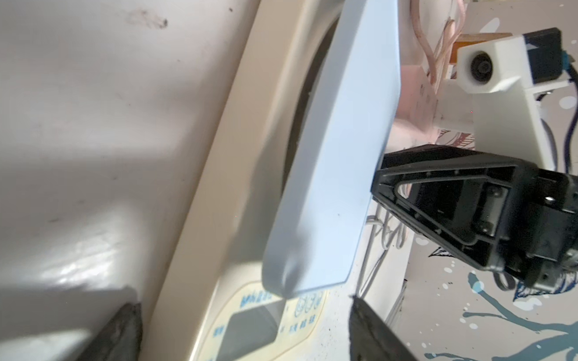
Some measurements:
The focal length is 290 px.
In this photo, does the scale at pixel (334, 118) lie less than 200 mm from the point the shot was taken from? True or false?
True
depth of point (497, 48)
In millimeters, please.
Approx. 203 mm
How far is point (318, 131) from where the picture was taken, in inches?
Approx. 3.6 in
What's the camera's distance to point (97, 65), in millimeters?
Approx. 61 mm
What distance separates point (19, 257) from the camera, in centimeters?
Approx. 6.0 cm
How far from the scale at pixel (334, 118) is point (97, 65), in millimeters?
Approx. 68 mm
